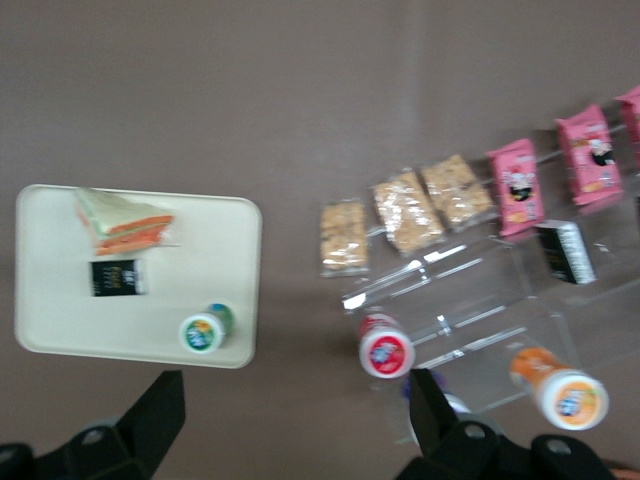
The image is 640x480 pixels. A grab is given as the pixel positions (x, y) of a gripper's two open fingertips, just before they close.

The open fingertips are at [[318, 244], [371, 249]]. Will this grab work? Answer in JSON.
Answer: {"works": true}

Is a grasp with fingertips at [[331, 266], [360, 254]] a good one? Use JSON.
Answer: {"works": false, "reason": "too_narrow"}

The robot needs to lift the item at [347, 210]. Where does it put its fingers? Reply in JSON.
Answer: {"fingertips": [[316, 237], [372, 236]]}

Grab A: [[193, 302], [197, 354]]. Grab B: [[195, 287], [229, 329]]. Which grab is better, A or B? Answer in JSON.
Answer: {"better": "A", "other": "slips"}

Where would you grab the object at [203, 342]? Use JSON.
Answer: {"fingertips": [[190, 308], [225, 349]]}

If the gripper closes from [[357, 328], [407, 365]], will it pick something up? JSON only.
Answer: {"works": true}

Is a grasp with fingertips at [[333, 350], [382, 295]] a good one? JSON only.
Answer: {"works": false, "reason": "slips"}

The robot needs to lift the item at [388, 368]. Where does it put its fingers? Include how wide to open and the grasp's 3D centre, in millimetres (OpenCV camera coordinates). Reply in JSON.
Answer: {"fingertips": [[351, 356], [415, 334]], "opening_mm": 80, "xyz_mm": [70, 124, 455]}

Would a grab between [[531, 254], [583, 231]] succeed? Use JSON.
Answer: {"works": true}

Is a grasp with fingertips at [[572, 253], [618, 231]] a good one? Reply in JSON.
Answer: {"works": false, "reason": "finger_hits_object"}

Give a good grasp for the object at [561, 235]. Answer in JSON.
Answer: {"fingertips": [[536, 262], [584, 237]]}

